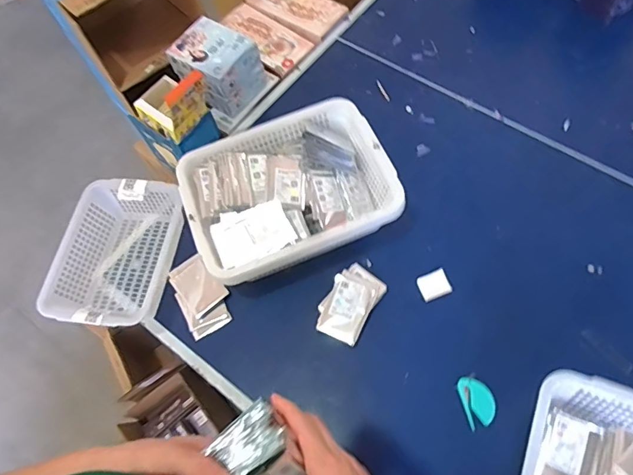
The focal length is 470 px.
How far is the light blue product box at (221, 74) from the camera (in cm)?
100.3
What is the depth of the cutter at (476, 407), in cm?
74.2
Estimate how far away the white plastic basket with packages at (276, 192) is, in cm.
85.4
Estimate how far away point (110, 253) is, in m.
0.808
